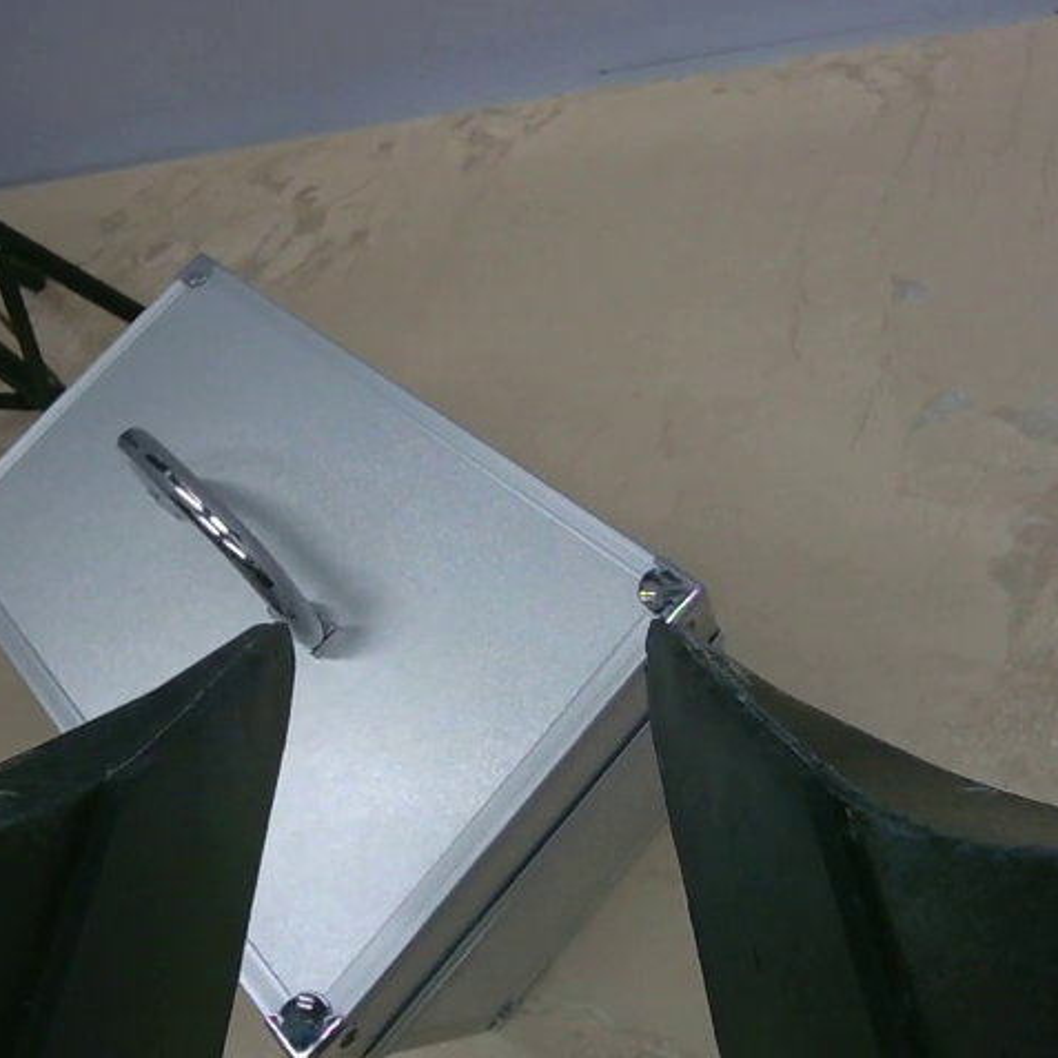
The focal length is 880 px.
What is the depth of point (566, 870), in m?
0.272
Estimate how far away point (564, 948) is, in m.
0.345
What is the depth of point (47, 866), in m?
0.066
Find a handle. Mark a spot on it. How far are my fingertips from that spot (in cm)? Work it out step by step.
Where the fingertips would meet: at (464, 644), depth ≈ 14.9 cm
Handle: at (167, 475), depth ≈ 23.7 cm
Forward = object depth - fingertip depth = 23.7 - 14.9 = 8.8 cm
Right of the fingertips ≈ -8.2 cm
Down from the fingertips ≈ -3.5 cm
Total distance = √(forward² + right² + down²) = √(8.8² + (-8.2)² + (-3.5)²) = 12.5 cm
